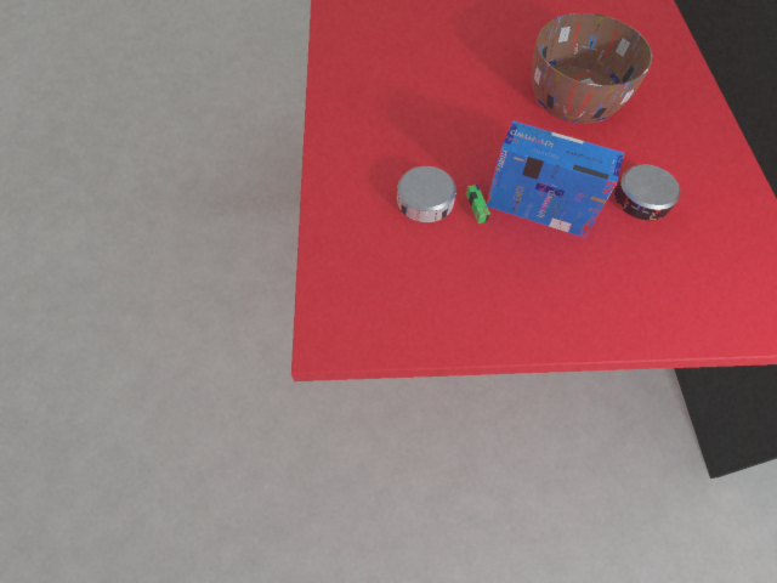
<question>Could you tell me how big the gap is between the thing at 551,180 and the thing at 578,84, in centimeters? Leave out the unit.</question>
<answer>15</answer>
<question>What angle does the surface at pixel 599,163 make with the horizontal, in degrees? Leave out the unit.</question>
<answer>0</answer>
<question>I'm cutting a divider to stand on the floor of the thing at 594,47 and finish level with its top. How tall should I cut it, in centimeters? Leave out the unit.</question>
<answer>9</answer>
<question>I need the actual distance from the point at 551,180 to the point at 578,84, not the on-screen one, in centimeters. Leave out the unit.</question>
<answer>21</answer>
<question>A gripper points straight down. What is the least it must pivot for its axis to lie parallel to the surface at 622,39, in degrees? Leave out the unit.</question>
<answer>3</answer>
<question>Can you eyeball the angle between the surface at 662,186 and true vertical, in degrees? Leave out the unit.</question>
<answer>90</answer>
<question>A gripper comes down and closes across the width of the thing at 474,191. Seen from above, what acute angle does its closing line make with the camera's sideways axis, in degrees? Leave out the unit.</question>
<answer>15</answer>
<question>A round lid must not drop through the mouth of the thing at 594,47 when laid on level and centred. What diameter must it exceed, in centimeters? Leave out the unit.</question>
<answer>18</answer>
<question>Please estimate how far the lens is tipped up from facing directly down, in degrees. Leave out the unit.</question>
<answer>29</answer>
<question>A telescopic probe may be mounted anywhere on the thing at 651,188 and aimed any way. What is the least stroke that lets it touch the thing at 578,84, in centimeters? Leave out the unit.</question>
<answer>11</answer>
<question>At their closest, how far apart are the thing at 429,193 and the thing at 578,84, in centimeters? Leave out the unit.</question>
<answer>23</answer>
